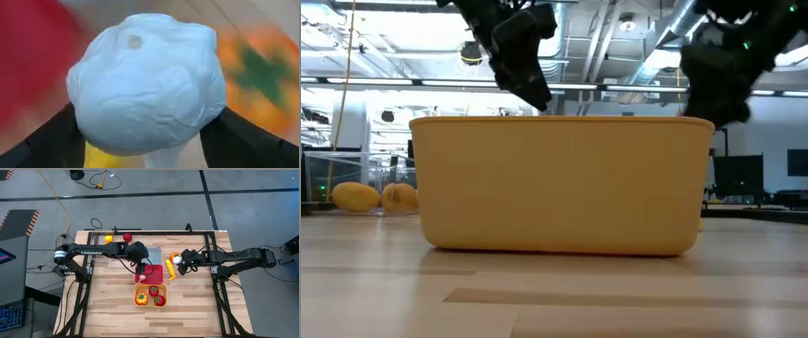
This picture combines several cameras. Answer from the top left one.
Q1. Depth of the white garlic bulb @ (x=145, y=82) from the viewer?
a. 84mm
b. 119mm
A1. a

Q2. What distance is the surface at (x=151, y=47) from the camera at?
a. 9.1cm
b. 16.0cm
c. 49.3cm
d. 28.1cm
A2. a

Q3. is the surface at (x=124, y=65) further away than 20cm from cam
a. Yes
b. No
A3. b

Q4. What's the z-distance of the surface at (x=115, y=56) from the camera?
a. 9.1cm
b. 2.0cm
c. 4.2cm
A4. a

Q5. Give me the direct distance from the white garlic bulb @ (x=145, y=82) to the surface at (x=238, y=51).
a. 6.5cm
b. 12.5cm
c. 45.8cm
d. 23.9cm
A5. b

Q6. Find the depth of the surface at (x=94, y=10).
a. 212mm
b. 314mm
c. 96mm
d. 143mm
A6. a

